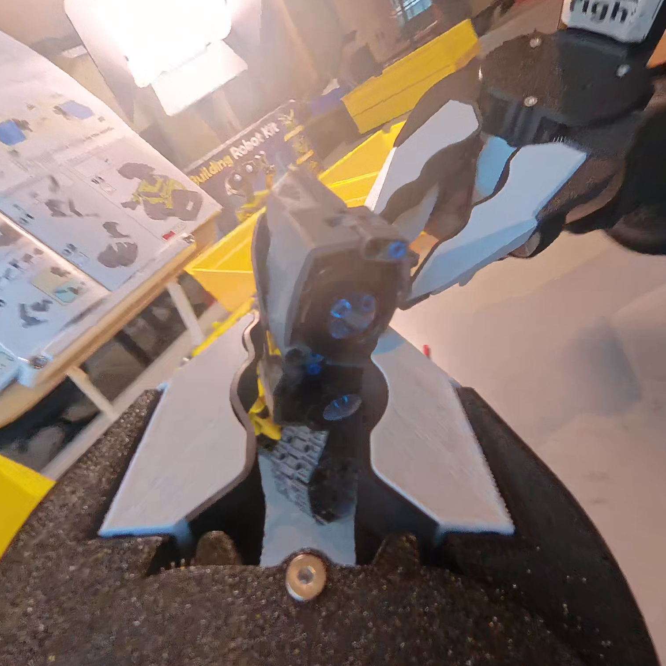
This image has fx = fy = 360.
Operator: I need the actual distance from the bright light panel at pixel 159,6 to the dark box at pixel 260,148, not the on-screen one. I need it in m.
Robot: It's about 0.232 meters.
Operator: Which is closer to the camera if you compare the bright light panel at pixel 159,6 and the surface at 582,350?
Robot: The surface at 582,350 is closest.
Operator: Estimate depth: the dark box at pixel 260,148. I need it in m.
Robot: About 0.686 meters from the camera.
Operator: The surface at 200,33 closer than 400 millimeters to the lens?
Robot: no
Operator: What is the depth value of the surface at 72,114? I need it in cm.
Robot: Roughly 39.1 centimeters.
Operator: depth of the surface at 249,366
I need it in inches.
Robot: Somewhere near 4.0 inches.
